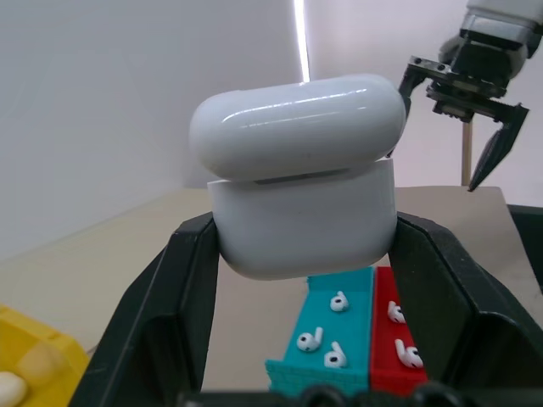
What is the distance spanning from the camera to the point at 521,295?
30.7 centimetres

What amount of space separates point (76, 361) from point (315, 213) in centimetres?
22.0

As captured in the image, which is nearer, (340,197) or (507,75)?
(340,197)

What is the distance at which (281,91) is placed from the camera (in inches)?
2.99

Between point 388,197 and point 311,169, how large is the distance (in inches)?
0.88

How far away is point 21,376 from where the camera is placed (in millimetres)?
272

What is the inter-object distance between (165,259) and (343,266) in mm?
47

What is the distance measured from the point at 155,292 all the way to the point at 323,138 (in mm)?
47

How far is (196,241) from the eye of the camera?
78 millimetres

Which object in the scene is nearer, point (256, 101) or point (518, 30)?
point (256, 101)

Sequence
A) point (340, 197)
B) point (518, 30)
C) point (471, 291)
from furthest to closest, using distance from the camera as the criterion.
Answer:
point (518, 30) > point (340, 197) > point (471, 291)

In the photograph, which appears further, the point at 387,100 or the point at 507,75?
the point at 507,75

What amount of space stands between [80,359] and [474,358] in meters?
0.242

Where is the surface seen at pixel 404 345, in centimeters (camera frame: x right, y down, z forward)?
(10.5, 11.1, 26.2)

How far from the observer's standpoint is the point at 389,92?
74mm

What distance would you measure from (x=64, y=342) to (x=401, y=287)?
8.98 inches

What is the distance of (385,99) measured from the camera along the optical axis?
73mm

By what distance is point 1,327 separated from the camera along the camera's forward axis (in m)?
0.270

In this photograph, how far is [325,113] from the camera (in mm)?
72

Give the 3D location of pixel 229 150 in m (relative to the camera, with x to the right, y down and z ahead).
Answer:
(-0.009, -0.012, 0.074)

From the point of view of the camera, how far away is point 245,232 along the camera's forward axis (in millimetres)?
87

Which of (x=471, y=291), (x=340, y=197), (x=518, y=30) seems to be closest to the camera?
(x=471, y=291)

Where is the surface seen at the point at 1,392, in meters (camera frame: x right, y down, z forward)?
(-0.207, 0.143, 0.253)
